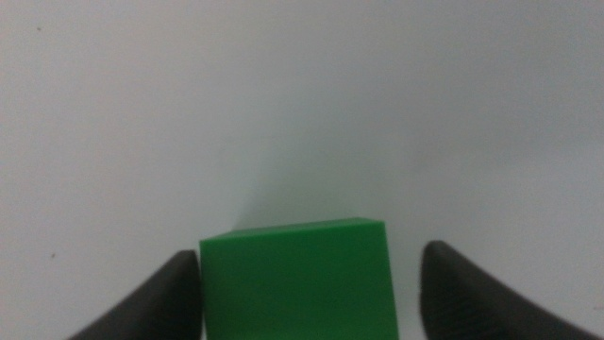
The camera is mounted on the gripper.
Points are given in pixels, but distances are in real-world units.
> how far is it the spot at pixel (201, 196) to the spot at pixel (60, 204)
From the spot at pixel (201, 196) to the spot at pixel (60, 204) it is 2.3 in.
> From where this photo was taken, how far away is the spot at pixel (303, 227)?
The camera sees the spot at pixel (303, 227) at a depth of 5.9 in.
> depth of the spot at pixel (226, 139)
From the viewpoint of this photo, the spot at pixel (226, 139) is 7.2 in away.
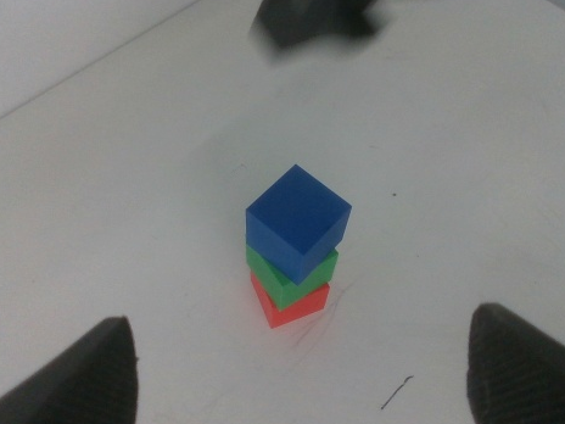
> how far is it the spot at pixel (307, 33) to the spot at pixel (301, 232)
From the spot at pixel (307, 33) to the spot at pixel (301, 232) it is 5.6 in.
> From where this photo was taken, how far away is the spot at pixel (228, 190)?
The camera sees the spot at pixel (228, 190) at a depth of 22.3 in.
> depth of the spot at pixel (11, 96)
From the viewpoint of this photo, the spot at pixel (11, 96) is 23.0 in away.
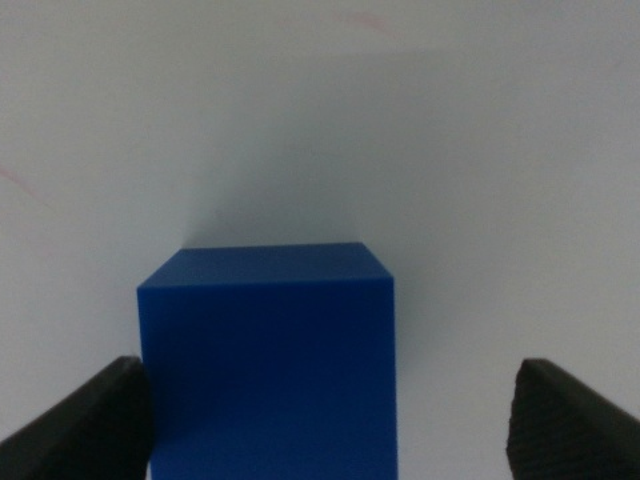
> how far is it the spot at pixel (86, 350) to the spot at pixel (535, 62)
From the spot at pixel (86, 350) to the spot at pixel (535, 62) it is 5.8 in.
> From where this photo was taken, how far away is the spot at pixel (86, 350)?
The camera sees the spot at pixel (86, 350) at a depth of 6.7 in.
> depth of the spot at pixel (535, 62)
From the viewpoint of this photo, the spot at pixel (535, 62) is 6.3 in away.
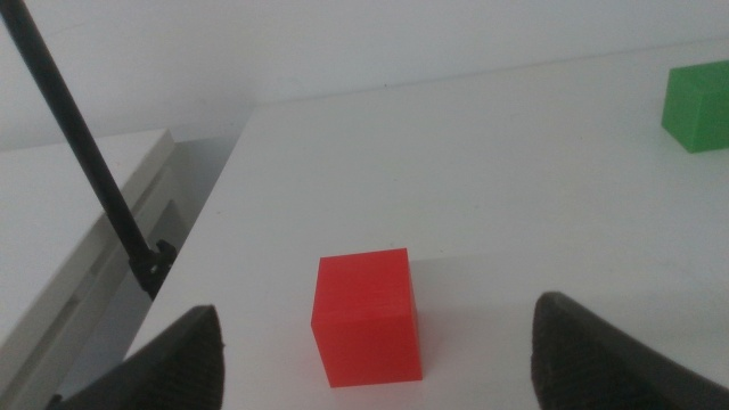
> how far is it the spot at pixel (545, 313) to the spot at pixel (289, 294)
From the spot at pixel (545, 313) to the spot at pixel (289, 294) it is 10.2 in.
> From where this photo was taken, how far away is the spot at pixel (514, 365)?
The camera sees the spot at pixel (514, 365) at a depth of 10.7 in.
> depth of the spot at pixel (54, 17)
From the viewpoint of this photo, the spot at pixel (54, 17) is 23.1 in away.
